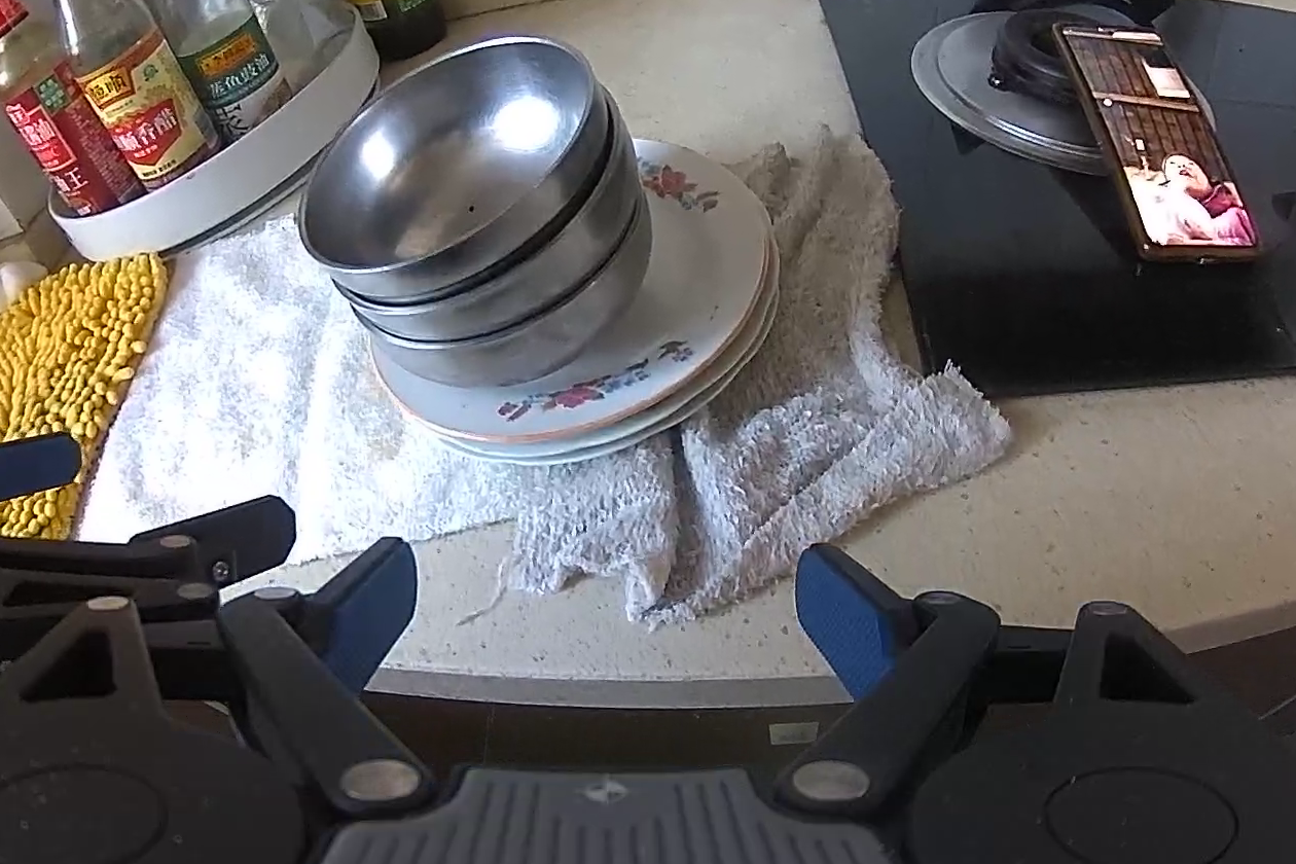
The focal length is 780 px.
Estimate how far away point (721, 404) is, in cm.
29.3
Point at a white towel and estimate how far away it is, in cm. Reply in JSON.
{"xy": [258, 392], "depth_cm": 36.5}
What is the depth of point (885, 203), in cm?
33.9
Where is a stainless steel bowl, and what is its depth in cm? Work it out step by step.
Position in the image: (481, 146)
Edges: (325, 267), (590, 68)
Span in the image = sqrt((590 - 325)**2 + (267 - 68)**2) = 331 px
Physical span ~ 11.1 cm
Depth = focal length * physical span / span in the image = 780 * 11.1 / 331 = 26.2 cm
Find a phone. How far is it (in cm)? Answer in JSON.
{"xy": [1150, 118], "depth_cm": 31.8}
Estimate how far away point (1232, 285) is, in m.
0.278
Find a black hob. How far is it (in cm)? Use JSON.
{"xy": [1023, 277], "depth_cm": 30.9}
